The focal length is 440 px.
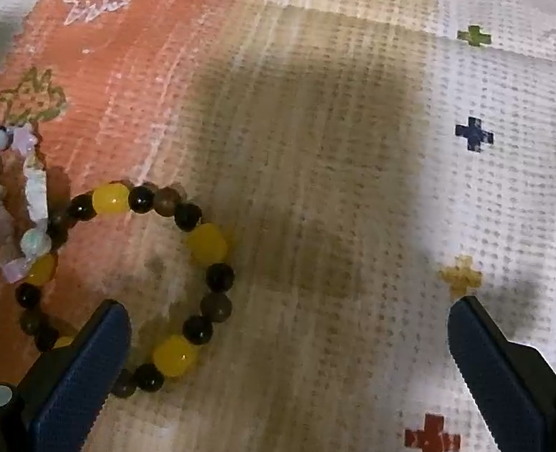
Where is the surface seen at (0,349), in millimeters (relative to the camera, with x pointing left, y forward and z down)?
(107, 139, 49)

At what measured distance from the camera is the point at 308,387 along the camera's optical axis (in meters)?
0.134

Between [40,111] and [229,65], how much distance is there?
0.289 ft

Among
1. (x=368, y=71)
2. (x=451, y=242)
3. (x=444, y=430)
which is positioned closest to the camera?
(x=444, y=430)

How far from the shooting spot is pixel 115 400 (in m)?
0.134

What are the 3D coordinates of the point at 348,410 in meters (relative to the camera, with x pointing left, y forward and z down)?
(-0.022, 0.131, 0.060)

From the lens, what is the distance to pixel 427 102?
16.4 cm

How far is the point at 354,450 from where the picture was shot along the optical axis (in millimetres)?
126

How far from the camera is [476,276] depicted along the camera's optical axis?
14.2 cm

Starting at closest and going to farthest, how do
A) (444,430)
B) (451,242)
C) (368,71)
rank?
(444,430), (451,242), (368,71)

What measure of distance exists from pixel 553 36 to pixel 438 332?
0.160m

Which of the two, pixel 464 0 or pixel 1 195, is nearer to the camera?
pixel 1 195

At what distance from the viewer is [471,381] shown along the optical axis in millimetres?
94

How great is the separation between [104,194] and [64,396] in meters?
0.088

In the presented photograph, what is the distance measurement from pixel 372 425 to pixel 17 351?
5.09 inches

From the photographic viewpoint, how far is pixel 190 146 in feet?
0.531

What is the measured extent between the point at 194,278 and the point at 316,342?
0.151ft

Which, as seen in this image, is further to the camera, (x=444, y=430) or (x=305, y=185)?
(x=305, y=185)

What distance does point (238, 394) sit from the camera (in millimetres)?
134

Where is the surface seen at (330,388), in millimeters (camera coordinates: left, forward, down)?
(-16, 133, 52)

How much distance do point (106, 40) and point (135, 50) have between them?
0.062 ft

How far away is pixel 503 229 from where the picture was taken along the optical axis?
0.477ft

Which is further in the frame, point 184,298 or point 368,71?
point 368,71
